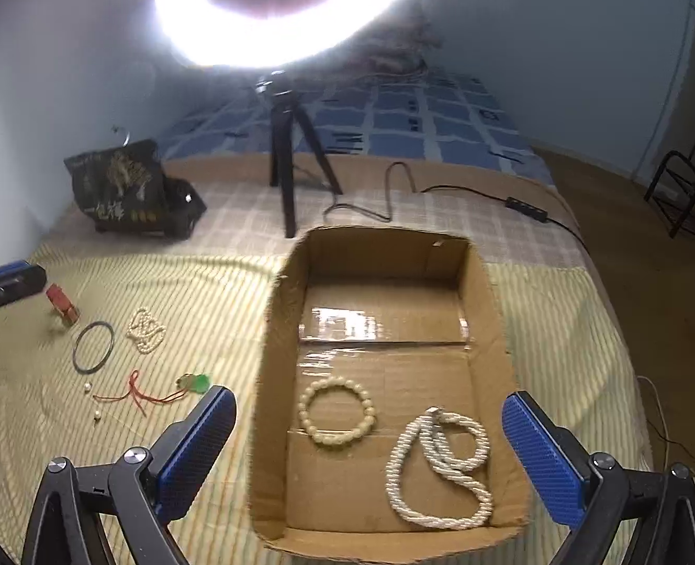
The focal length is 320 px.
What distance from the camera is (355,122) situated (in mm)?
694

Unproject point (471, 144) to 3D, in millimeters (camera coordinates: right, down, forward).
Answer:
(268, -308, 627)

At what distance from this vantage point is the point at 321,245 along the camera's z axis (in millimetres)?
307

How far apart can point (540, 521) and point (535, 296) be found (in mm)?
237

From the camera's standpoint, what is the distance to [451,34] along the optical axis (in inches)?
43.73

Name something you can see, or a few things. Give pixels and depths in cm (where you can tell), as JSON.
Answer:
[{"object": "coiled pearl rope necklace", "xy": [436, 471]}, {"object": "cardboard box", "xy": [379, 256], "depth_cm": 31.5}, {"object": "cream bead bracelet", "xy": [337, 416]}]

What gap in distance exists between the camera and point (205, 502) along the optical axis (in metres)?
0.193

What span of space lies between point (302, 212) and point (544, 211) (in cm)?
36.4

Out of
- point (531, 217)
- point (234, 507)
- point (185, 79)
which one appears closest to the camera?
point (234, 507)

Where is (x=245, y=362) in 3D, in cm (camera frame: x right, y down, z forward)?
(-9.5, 7.2, 28.0)

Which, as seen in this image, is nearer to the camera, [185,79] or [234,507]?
[234,507]

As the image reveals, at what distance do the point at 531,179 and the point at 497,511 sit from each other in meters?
0.561

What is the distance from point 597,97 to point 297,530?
1998 millimetres

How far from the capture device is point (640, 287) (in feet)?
2.584

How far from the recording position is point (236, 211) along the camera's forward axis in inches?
17.07

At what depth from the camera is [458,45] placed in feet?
3.759

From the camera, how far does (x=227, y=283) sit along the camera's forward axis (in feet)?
1.118

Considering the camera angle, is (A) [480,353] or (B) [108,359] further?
(B) [108,359]
